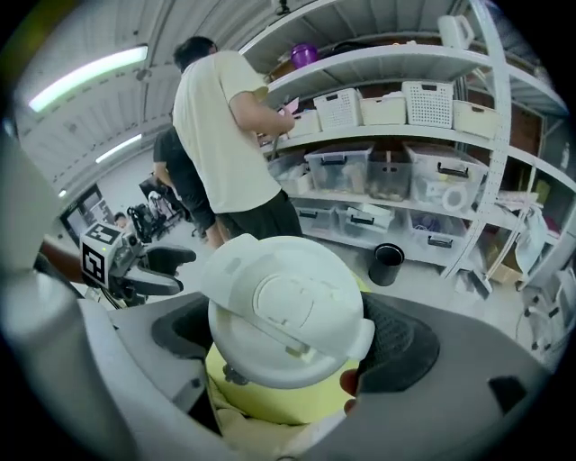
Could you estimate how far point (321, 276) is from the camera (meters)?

0.081 meters

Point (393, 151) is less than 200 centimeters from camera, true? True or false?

true

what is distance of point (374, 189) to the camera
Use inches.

29.1 inches

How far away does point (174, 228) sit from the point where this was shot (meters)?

3.222 meters

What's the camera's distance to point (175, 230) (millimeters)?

3055 millimeters

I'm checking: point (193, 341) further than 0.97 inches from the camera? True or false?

true

